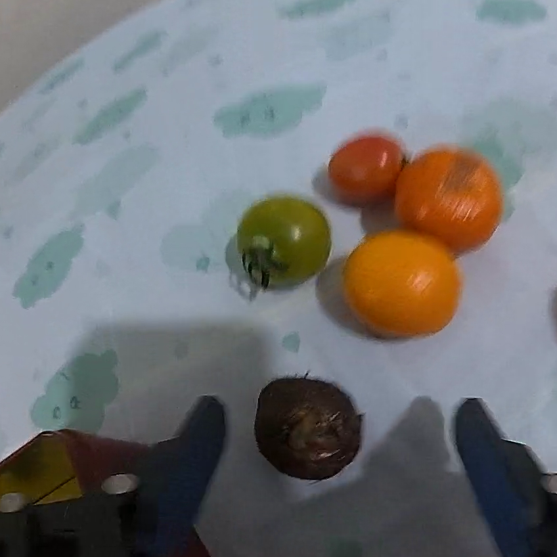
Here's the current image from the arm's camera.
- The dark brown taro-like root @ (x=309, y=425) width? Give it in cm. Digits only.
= 3.5
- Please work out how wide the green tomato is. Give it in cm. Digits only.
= 3.5
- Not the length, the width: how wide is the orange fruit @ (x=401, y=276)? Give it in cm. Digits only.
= 4.0
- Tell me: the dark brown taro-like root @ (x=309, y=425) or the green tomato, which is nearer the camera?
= dark brown taro-like root
